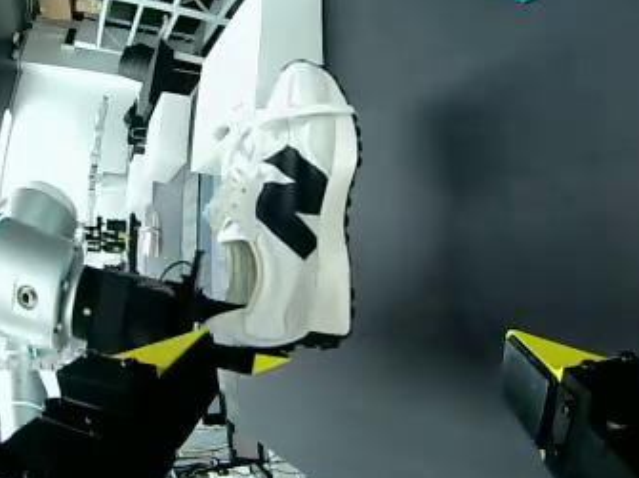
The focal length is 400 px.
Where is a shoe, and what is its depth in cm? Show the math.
Position in the image: (279, 218)
Edge pixels: (212, 201), (346, 207)
Span in pixels = √((346 − 212)² + (207 − 201)²) = 134 px
Physical span ≈ 12.1 cm
Depth = focal length × physical span / span in pixels = 400 × 12.1 / 134 = 36.1 cm
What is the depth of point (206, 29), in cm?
433.0
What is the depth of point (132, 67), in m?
4.021
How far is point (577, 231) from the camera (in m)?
0.341
